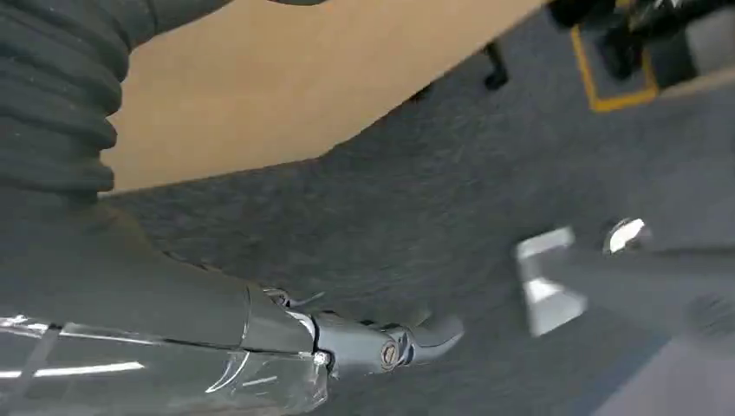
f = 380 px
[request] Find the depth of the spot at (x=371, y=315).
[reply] 1.018 meters
